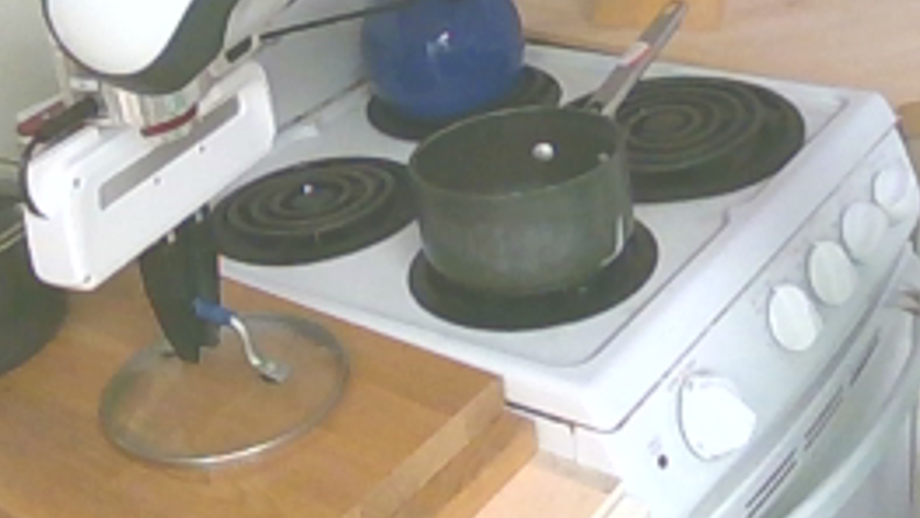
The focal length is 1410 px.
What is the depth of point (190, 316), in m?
0.88
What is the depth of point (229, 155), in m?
0.90
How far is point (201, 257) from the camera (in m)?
0.89
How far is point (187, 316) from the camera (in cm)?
87.8
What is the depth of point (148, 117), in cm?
80.6
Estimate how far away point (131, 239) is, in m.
0.82
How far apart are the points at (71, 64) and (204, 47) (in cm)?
15.7
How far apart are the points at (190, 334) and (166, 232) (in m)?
0.07
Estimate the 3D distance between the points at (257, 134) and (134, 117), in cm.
12.9
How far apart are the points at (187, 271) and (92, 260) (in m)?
0.10
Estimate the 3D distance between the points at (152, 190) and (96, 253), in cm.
5.6
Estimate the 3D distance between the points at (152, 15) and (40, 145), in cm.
15.1
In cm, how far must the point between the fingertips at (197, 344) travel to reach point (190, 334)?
2.3
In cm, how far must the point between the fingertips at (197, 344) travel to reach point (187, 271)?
6.0
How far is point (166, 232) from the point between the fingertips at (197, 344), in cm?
9.3
